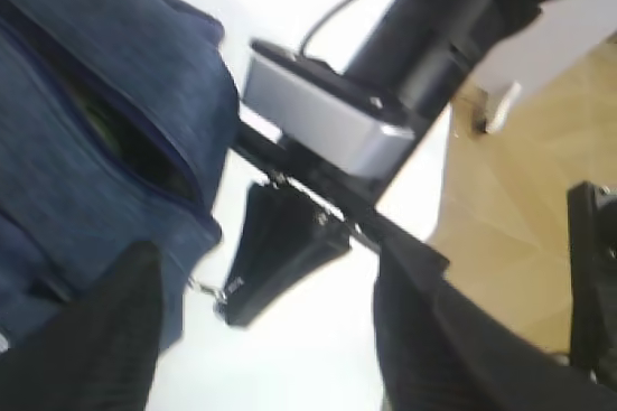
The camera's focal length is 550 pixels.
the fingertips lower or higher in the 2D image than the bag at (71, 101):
lower
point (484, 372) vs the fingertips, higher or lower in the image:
lower
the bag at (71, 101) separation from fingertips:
0.109 m
